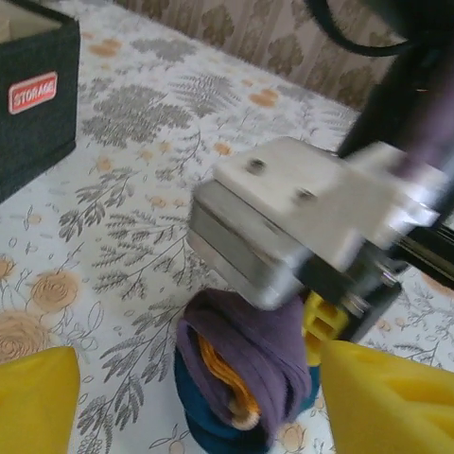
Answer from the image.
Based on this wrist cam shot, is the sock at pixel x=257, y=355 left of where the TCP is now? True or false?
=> False
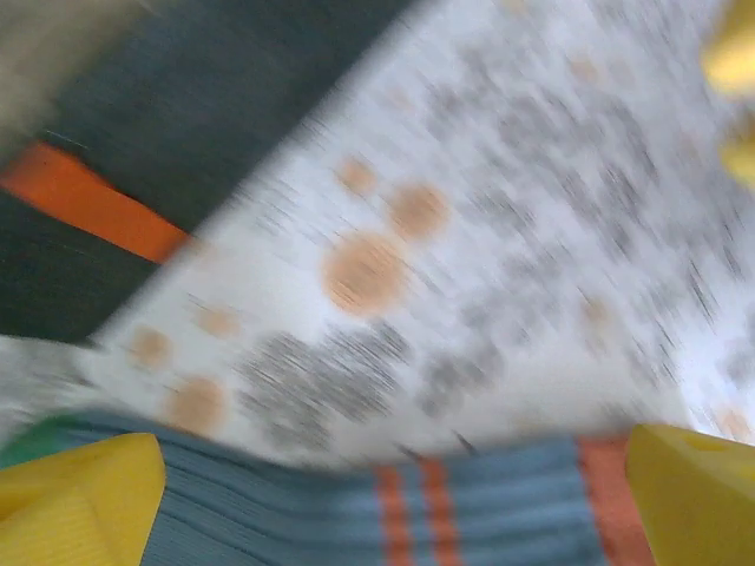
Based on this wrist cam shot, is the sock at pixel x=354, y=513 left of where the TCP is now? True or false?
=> True
